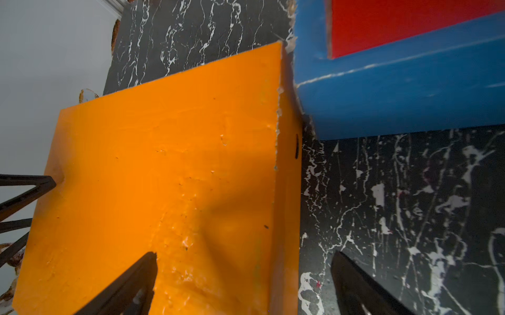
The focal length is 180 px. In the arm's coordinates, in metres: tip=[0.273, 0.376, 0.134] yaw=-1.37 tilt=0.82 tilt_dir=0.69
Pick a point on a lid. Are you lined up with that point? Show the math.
Lid: pixel (191, 164)
Going straight down, the gripper lands at: (251, 257)
Offset right in the picture ≈ -0.047 m
Offset up in the picture ≈ 0.054 m
Picture right, in the arm's axes = (cos(yaw), sin(yaw)) = (cos(-1.37), sin(-1.37)) = (0.199, -0.980)
Picture up, in the arm's axes = (-sin(yaw), cos(yaw)) = (0.980, 0.199)
Move = offset right × picture right + offset up × picture up = -0.047 × (0.199, -0.980) + 0.054 × (0.980, 0.199) = (0.044, 0.057) m
Target = tip + move = (0.273, 0.376) + (0.044, 0.057) = (0.317, 0.433) m
Distance to move = √(0.044² + 0.057²) = 0.072 m
Lined up (within 0.02 m)? 0.072 ≥ 0.02, so no
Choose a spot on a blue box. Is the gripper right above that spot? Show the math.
Blue box: pixel (383, 103)
Going straight down, the gripper lands at: (251, 257)
Offset right in the picture ≈ 0.081 m
Offset up in the picture ≈ 0.090 m
Picture right, in the arm's axes = (cos(yaw), sin(yaw)) = (cos(-1.37), sin(-1.37)) = (0.199, -0.980)
Picture up, in the arm's axes = (-sin(yaw), cos(yaw)) = (0.980, 0.199)
Move = offset right × picture right + offset up × picture up = 0.081 × (0.199, -0.980) + 0.090 × (0.980, 0.199) = (0.104, -0.061) m
Target = tip + move = (0.273, 0.376) + (0.104, -0.061) = (0.377, 0.315) m
Distance to move = √(0.104² + (-0.061)²) = 0.121 m
Lined up (within 0.02 m)? 0.121 ≥ 0.02, so no
